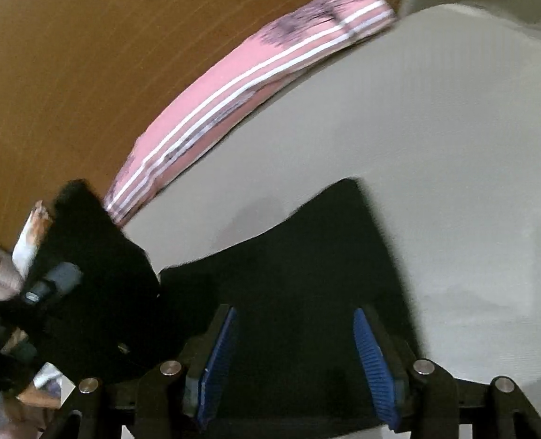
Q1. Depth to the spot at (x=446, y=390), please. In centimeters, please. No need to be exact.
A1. 6 cm

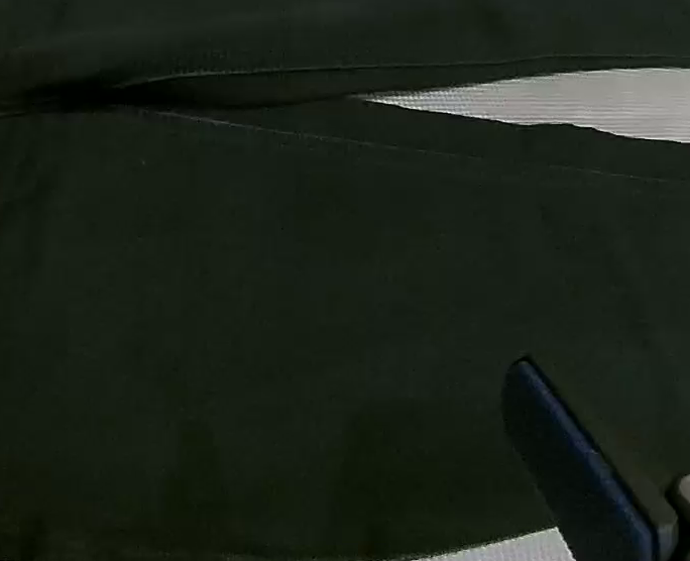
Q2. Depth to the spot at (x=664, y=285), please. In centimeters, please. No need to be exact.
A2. 28 cm

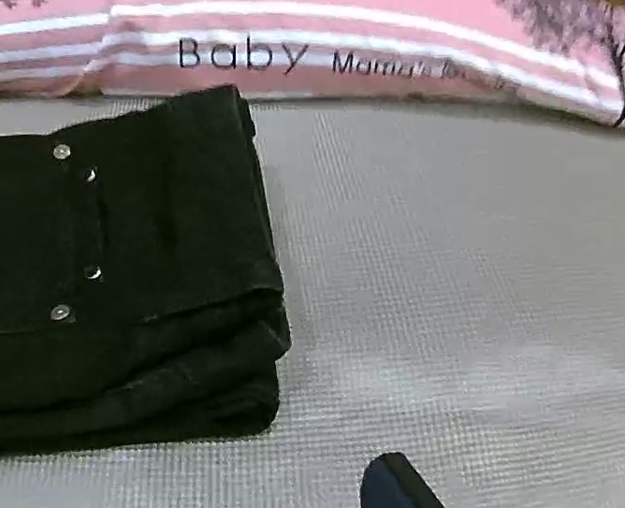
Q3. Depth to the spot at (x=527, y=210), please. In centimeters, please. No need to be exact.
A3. 39 cm

